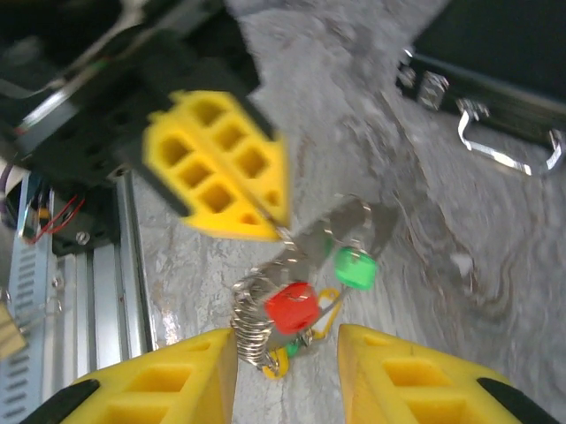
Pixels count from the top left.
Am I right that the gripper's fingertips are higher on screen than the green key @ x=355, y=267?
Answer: No.
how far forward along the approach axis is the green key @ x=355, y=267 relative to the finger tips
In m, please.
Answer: Approx. 0.07 m.
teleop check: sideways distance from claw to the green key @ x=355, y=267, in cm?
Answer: Around 3 cm to the right.
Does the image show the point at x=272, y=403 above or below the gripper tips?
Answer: The point at x=272, y=403 appears below the gripper tips in the image.
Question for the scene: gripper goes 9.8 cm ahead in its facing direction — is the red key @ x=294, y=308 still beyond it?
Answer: no
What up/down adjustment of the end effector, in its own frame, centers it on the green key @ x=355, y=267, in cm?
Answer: Move the gripper 2 cm down.
